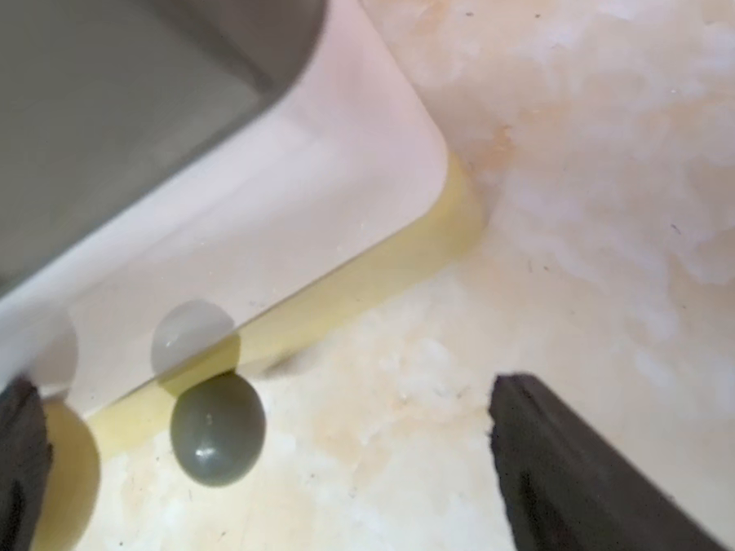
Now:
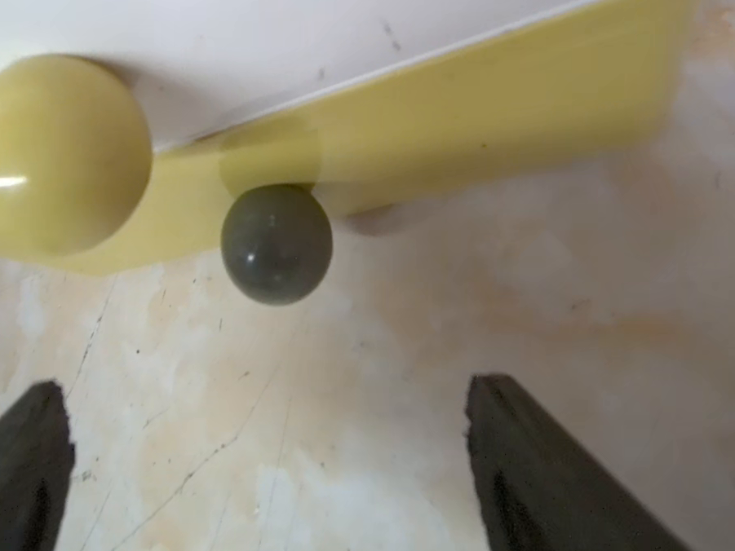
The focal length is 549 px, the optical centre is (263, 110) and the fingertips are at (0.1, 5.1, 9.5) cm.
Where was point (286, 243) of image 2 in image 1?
[226, 434]
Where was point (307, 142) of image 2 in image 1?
[231, 348]
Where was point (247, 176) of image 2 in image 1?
[184, 382]
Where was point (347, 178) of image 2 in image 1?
[262, 352]
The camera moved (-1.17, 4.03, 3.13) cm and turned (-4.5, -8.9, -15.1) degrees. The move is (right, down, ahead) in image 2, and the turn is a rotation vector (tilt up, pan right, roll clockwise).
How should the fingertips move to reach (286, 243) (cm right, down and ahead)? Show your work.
Match in image 1: (226, 434)
Lens distortion: small, but non-square pixels can throw off triangulation
Estimated depth ≈ 12.9 cm
Right of the camera ≈ 0.5 cm
Down from the camera ≈ 2.9 cm
Offset = (right, down, depth) - fingertips = (0.5, 2.9, 12.9) - (0.1, 5.1, 9.5) = (0.4, -2.2, 3.4) cm
Would closing now pinch that exact spot? no
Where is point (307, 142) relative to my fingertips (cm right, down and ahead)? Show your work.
Match in image 1: (231, 348)
Lens distortion: small, but non-square pixels can throw off triangulation
Estimated depth ≈ 11.9 cm
Right of the camera = (x - centre x) × depth / focal length = (307 - 263) × 11.9 / 549 = 1.0 cm
Down from the camera = (y - centre y) × depth / focal length = (142 - 110) × 11.9 / 549 = 0.7 cm
Offset = (right, down, depth) - fingertips = (1.0, 0.7, 11.9) - (0.1, 5.1, 9.5) = (0.9, -4.4, 2.4) cm
Would closing now pinch that exact spot? no
